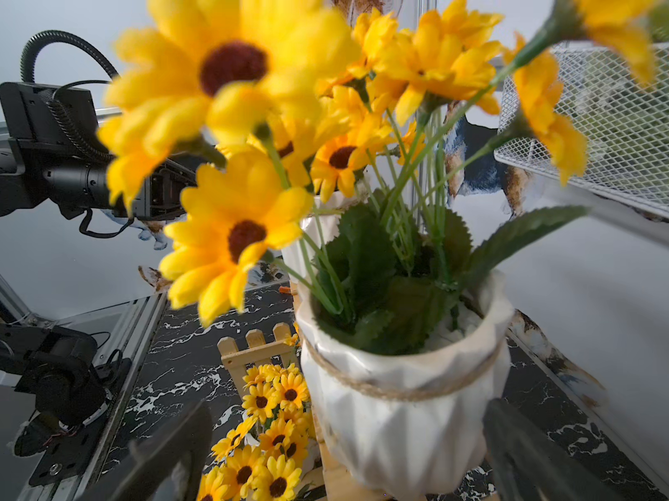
Find the distance between the surface at <591, 189> and the camera.
~249mm.

Could you estimate how far the surface at <657, 389> is from the camera?
~322mm.

When you look at this photo, can you tell me which of the two, the surface at <519, 427> or the surface at <84, 139>, is positioned farther away from the camera that took it?
The surface at <84, 139>.

Quick one: depth of the surface at <305, 307>?
~114mm.

What depth would a depth sensor at the camera report for the surface at <544, 309>?
~462mm.

Give me the range from the camera to the surface at <101, 355>.
~611mm.

